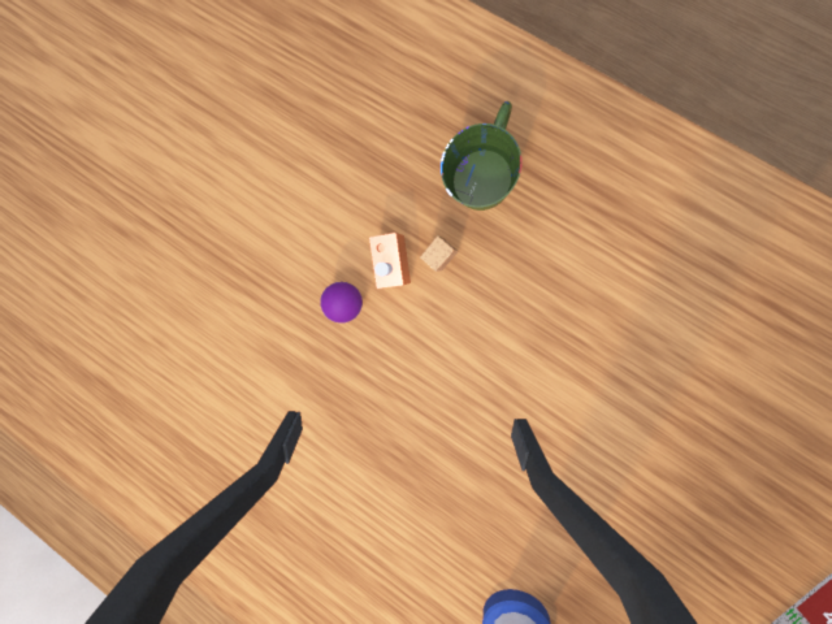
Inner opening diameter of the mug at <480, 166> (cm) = 7.7 cm
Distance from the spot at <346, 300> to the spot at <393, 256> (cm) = 7.8 cm
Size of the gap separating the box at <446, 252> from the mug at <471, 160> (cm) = 4.1 cm
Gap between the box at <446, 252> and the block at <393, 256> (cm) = 2.7 cm
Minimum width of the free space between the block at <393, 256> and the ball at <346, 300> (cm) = 2.9 cm
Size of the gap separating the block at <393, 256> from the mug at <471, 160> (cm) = 7.6 cm
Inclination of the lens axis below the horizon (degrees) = 75 degrees
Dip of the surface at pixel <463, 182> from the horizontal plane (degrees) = 0 degrees
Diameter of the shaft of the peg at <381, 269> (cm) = 1.5 cm
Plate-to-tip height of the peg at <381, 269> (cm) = 1.9 cm
